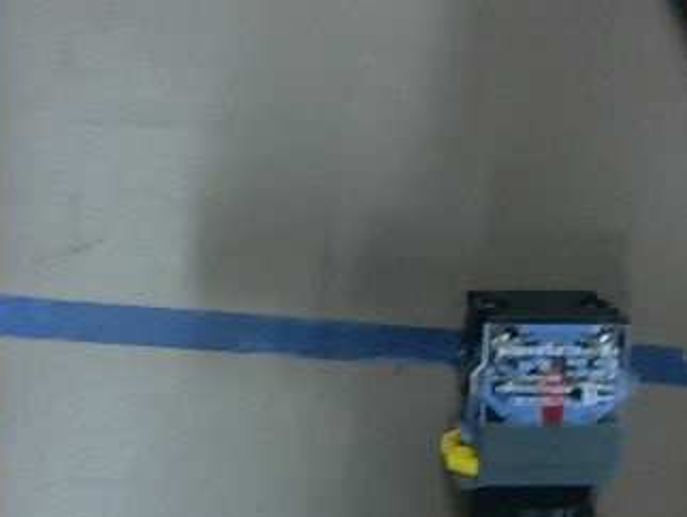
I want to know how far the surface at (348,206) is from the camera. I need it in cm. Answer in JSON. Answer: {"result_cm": 23.8}
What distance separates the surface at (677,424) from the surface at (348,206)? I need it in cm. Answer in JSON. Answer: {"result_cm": 10.3}
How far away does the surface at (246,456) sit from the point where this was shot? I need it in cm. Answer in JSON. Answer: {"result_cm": 25.1}
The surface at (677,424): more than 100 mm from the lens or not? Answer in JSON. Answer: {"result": true}
